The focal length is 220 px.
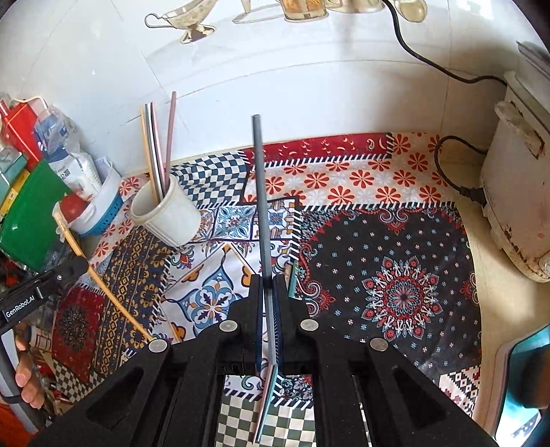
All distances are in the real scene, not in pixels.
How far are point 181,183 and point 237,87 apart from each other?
241mm

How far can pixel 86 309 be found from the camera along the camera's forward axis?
1.068ft

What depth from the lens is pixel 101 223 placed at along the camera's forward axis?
15.69 inches

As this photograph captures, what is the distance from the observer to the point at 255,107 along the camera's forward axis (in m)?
0.312

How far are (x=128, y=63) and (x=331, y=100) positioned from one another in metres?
0.333

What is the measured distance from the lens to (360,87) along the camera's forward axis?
0.257 m

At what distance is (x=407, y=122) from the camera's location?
282mm

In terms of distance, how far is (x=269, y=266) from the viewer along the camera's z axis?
0.129 meters

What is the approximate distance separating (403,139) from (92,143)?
25.96 inches

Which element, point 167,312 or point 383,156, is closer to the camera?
point 167,312

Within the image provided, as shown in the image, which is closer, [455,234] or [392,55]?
[392,55]

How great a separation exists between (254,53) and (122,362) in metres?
0.508

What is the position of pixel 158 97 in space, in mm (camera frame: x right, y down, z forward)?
(-195, -216, 300)

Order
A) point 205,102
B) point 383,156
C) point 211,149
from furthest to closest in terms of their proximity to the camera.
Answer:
point 211,149 > point 383,156 > point 205,102

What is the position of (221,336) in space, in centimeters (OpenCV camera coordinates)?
(-1.8, 4.0, 7.1)

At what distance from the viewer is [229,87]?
0.285 meters

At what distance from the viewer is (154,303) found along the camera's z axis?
11.73 inches
